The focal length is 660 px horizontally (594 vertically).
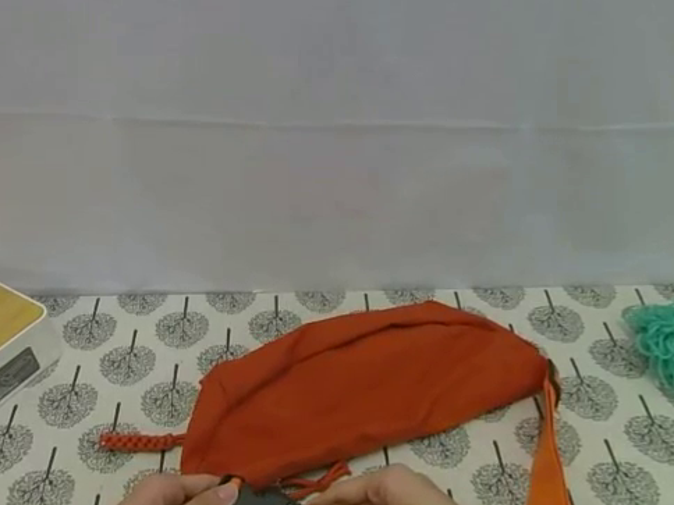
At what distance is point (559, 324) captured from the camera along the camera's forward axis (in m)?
0.64

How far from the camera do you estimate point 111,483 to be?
1.636ft

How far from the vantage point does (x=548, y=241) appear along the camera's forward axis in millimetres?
635

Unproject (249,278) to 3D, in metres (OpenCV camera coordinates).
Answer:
(-0.086, 0.029, 0.646)

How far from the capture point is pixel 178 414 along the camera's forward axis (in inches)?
21.37

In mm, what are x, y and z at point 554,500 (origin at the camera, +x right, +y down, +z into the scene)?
(152, 194, 473)

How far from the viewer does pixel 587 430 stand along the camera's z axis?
54.5 cm

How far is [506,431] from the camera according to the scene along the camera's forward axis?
0.55 metres

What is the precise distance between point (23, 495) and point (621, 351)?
0.52 metres

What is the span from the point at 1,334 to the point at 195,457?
7.84 inches

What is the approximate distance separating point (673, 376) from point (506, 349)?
5.34 inches

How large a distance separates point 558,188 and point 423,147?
0.13 m

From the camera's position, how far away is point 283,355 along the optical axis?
0.54 meters

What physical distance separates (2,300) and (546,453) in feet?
1.52

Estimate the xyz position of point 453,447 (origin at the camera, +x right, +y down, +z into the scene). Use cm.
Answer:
(9.2, 17.2, 53.2)

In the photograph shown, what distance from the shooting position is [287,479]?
0.49 metres

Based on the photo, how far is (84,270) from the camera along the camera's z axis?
626 mm
